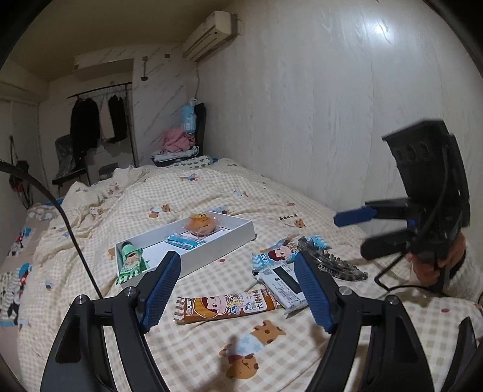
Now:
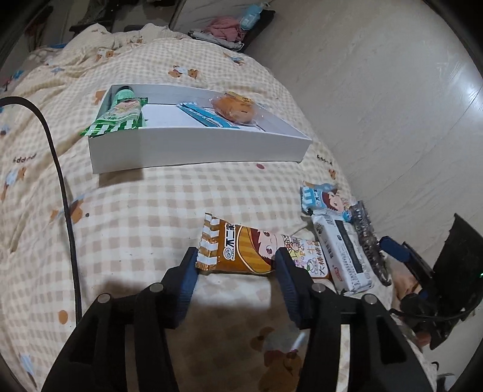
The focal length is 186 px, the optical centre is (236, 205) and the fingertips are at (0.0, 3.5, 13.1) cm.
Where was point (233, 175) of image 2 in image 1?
[203, 274]
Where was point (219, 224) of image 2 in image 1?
[185, 300]
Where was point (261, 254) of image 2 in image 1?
[209, 308]
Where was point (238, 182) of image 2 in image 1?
[206, 277]
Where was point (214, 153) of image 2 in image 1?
[192, 266]
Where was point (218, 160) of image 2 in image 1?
[194, 269]
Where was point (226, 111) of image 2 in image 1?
[195, 230]
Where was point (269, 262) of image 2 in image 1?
[214, 311]
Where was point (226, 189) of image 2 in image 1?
[198, 284]
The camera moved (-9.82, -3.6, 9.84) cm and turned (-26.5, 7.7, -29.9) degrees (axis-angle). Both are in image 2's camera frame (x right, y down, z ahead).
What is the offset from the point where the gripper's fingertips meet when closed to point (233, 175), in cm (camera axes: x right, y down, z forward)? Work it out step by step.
Same point in image 1: (203, 274)
Lens distortion: too large to triangulate
Depth ~ 17.6 cm
Right of the camera = (x - centre x) * depth / focal length = (233 - 236) * 17.6 / 186 = -0.3 cm
Down from the camera = (y - centre y) * depth / focal length = (175 - 205) * 17.6 / 186 = -2.8 cm
From the fingertips = (right, down, depth) - fingertips = (-0.3, -2.8, 17.6) - (0.0, 3.5, 13.1) = (-0.3, -6.3, 4.5) cm
Between the fingers? no
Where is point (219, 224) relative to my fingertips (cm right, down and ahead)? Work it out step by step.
Same point in image 1: (185, 300)
Lens distortion: too large to triangulate
Depth ~ 11.9 cm
Right of the camera = (x - centre x) * depth / focal length = (219 - 236) * 11.9 / 186 = -1.1 cm
Down from the camera = (y - centre y) * depth / focal length = (224 - 205) * 11.9 / 186 = 1.2 cm
From the fingertips = (right, down, depth) - fingertips = (-1.1, 1.2, 11.9) - (0.0, 3.5, 13.1) = (-1.1, -2.3, -1.2) cm
Between the fingers? no
